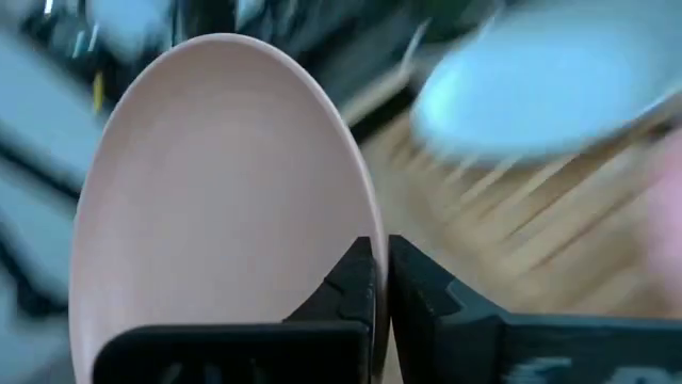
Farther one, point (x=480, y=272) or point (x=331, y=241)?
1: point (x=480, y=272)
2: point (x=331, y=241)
1
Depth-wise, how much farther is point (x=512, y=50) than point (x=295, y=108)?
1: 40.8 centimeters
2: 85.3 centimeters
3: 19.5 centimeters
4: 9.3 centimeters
3
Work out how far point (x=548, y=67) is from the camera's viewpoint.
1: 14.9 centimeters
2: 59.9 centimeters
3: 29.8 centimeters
3
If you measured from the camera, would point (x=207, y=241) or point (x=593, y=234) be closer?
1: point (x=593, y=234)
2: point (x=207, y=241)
2
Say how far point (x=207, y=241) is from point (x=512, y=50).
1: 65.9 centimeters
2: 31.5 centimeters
2
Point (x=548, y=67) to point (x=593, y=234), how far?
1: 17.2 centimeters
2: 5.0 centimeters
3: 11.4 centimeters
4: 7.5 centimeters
1
